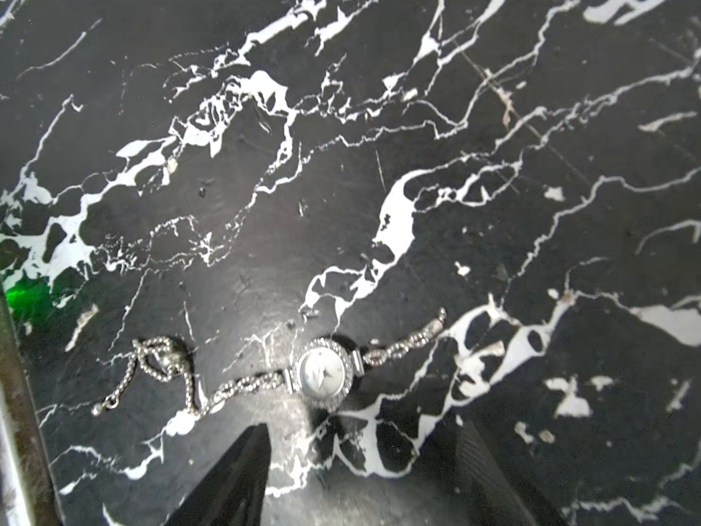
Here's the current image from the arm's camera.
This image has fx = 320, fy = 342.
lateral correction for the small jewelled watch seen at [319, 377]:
left
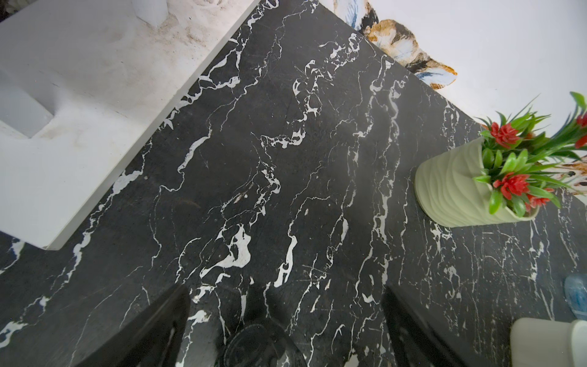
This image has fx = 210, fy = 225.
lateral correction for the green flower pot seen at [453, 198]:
right
